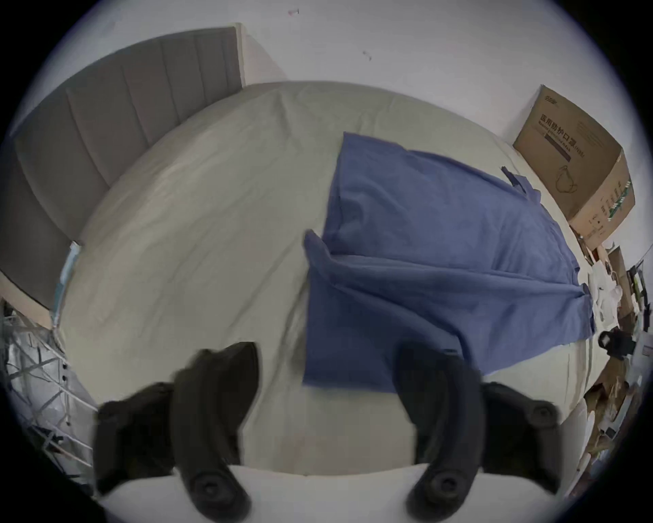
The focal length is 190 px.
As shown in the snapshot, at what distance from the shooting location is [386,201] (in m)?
0.214

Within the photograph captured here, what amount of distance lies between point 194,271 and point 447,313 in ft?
0.835

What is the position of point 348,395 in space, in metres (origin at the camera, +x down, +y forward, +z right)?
(0.101, 0.124, 0.016)

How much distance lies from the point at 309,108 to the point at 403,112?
0.273 m

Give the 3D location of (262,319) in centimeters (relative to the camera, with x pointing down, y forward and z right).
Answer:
(4.7, 14.7, -5.3)

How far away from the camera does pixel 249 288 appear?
0.523 feet

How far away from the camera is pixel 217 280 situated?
162 millimetres

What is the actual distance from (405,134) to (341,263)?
1.143ft

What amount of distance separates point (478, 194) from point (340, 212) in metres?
0.250

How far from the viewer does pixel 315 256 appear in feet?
0.567

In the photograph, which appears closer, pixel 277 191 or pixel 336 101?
pixel 277 191

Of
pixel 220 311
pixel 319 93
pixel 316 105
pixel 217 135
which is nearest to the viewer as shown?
pixel 220 311

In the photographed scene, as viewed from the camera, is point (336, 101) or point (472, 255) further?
point (336, 101)

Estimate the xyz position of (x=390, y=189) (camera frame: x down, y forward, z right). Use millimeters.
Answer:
(-93, 226, 81)

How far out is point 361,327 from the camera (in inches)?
6.17

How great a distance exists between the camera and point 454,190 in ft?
0.796

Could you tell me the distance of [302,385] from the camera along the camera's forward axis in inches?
4.95

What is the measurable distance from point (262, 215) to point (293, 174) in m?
0.075

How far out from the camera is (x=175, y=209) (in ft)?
0.662

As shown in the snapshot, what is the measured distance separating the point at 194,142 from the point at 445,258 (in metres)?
0.486

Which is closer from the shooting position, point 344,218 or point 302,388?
point 302,388

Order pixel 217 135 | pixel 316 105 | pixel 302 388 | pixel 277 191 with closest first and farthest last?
pixel 302 388, pixel 277 191, pixel 217 135, pixel 316 105

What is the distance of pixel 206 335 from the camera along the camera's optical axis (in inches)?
5.45
